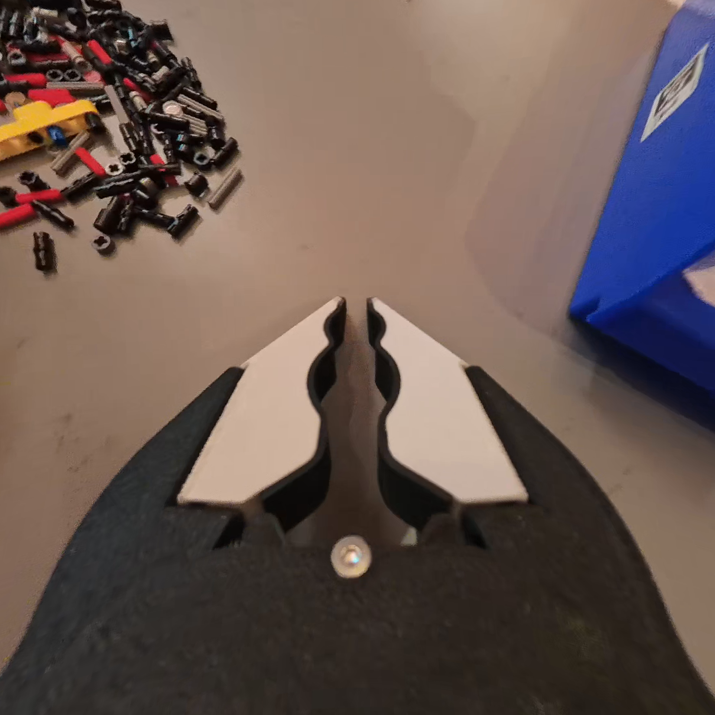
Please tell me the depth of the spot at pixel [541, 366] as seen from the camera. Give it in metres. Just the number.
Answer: 0.166
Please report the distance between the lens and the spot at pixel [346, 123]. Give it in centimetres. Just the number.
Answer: 17.9
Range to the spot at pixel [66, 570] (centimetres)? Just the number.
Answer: 5.7
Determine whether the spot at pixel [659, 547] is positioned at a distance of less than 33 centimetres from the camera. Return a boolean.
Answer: true
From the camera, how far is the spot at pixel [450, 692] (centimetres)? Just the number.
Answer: 4.3
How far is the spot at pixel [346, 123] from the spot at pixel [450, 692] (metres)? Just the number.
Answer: 0.214
